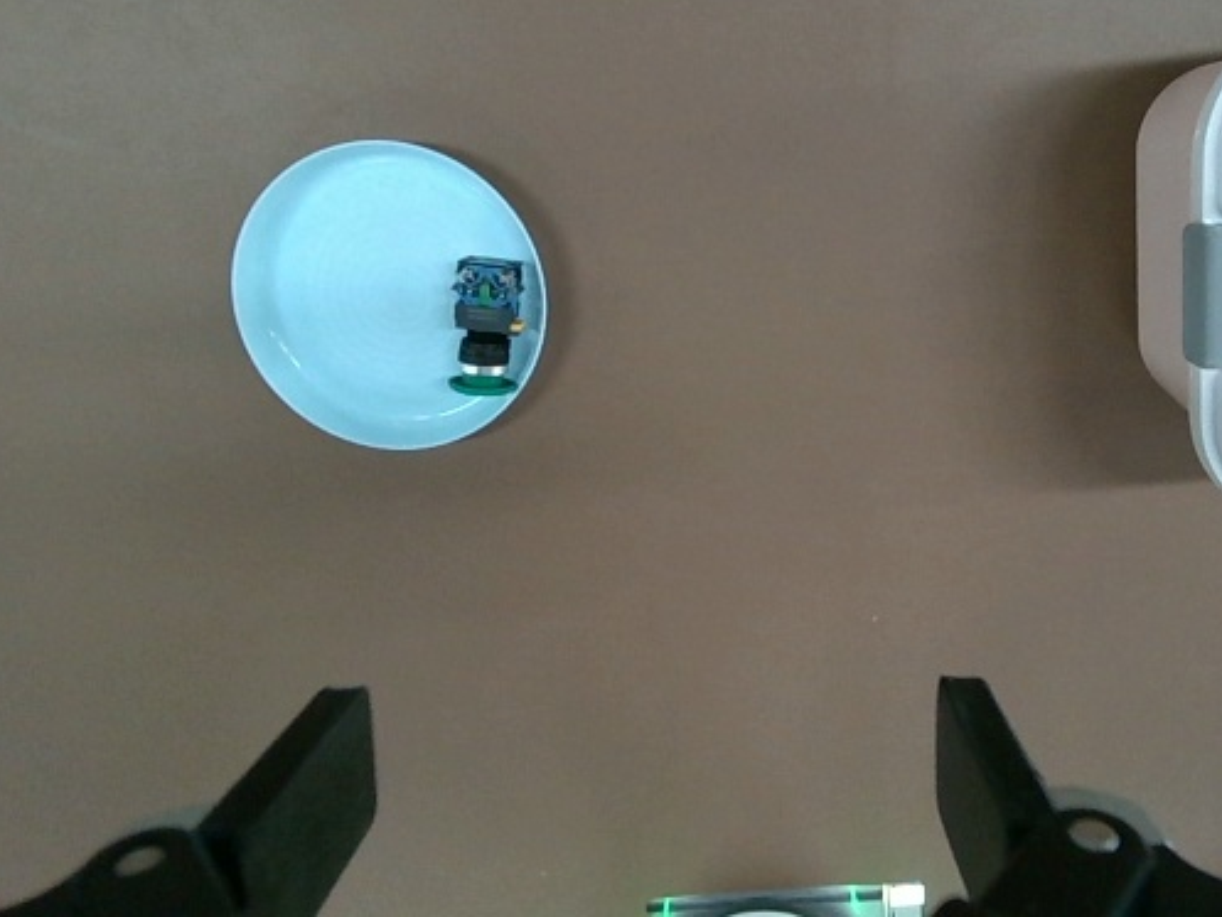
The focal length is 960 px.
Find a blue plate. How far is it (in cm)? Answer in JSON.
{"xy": [355, 239], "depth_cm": 56.3}
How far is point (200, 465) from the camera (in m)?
0.601
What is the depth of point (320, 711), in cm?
13.9
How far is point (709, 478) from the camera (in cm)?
59.8
